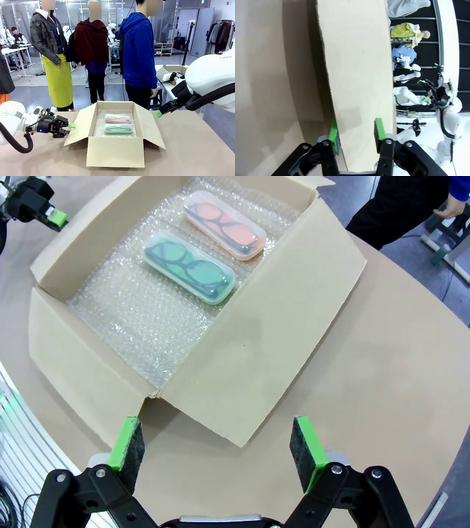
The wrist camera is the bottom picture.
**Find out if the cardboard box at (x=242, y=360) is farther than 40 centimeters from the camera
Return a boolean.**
False

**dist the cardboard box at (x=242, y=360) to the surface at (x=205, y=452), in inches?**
Approximately 6 inches

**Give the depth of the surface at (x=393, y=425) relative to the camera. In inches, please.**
Approximately 13 inches

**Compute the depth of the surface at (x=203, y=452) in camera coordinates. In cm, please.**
Approximately 35 centimeters

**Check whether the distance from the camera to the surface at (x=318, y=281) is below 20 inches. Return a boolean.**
True

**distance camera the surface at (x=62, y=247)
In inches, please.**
Approximately 13 inches

